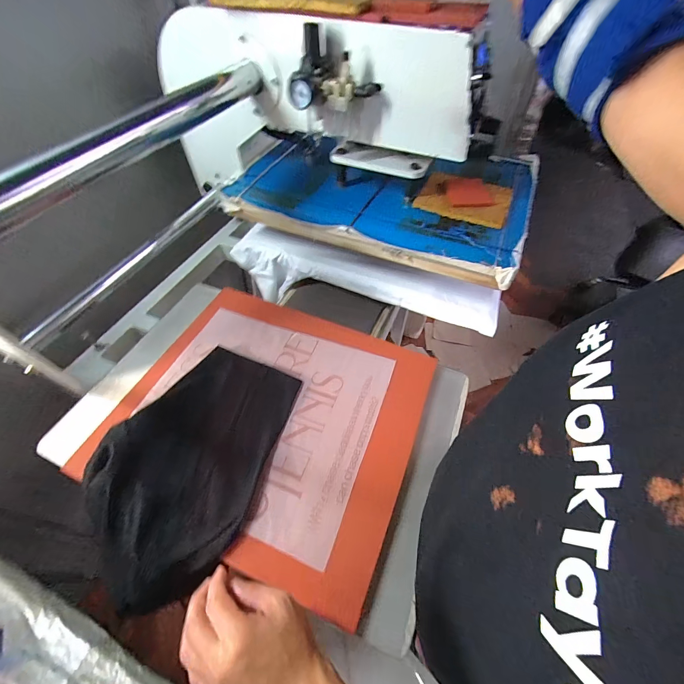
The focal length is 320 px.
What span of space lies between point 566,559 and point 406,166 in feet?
2.01

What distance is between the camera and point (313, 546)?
1.329 feet

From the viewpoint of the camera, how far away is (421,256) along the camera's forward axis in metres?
0.59

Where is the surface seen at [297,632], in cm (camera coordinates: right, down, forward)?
(-4.1, 26.8, 29.4)

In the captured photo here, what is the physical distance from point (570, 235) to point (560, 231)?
7.6 centimetres

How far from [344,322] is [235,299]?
0.922ft

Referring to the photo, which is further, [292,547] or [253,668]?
[292,547]

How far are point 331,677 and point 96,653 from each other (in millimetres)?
411

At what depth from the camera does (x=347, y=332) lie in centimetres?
60.0

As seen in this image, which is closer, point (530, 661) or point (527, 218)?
point (530, 661)

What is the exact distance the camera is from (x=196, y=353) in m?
0.58

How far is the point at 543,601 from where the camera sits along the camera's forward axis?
0.18m

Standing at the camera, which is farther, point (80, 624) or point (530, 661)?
point (80, 624)

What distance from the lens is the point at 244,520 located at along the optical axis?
16.49 inches

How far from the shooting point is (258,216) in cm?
68.4

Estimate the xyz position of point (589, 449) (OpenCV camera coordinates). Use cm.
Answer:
(15.0, 6.5, 19.3)

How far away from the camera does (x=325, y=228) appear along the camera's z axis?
0.63 metres

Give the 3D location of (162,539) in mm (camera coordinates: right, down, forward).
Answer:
(-225, 248, 398)

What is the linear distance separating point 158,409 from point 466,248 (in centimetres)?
56.9

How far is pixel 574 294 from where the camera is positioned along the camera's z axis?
80.85 inches

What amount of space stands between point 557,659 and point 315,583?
29.3cm

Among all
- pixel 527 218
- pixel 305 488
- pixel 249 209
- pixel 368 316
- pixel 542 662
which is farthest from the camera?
pixel 368 316

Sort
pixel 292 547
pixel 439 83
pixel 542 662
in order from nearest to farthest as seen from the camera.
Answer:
pixel 542 662 < pixel 292 547 < pixel 439 83
